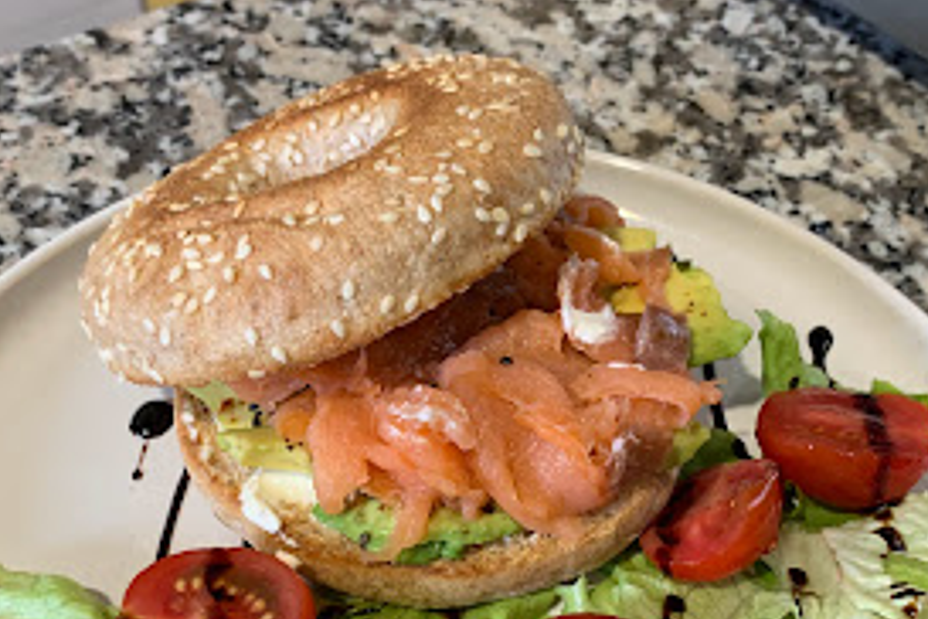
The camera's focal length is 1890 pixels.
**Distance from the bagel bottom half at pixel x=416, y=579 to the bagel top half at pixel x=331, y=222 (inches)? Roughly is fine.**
Around 3 inches, point to point.

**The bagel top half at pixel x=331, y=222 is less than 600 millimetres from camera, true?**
Yep.

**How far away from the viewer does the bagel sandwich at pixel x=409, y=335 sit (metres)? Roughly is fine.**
The depth is 0.40 metres.

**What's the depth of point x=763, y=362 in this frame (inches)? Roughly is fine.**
Its depth is about 17 inches.

